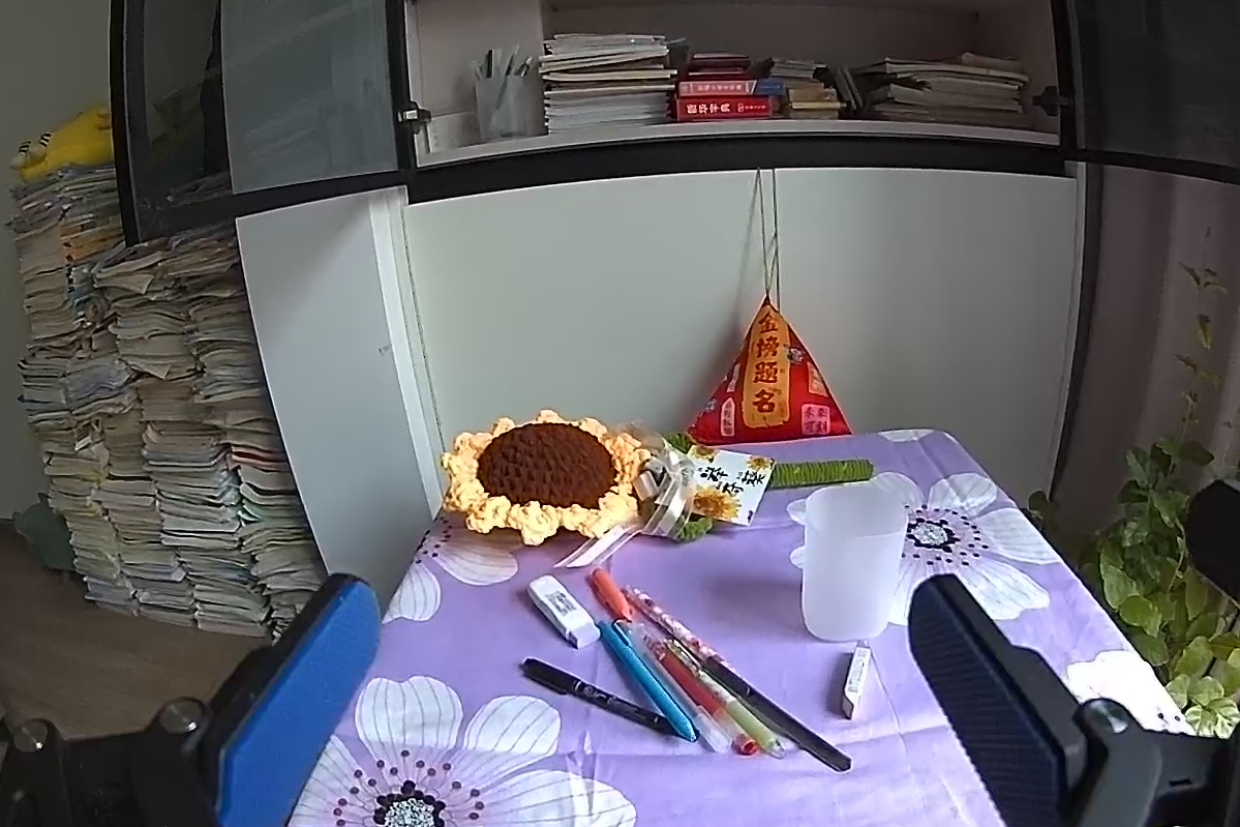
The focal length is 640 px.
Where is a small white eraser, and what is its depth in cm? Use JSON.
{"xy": [856, 681], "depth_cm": 35.9}
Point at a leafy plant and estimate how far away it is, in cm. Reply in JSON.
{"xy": [1144, 545], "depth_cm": 55.1}
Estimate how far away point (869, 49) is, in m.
0.995
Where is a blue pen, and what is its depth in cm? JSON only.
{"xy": [644, 676], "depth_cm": 38.7}
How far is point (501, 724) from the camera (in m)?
0.363
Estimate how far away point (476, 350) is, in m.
0.878
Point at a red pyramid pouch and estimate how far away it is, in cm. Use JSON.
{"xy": [770, 381], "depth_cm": 76.8}
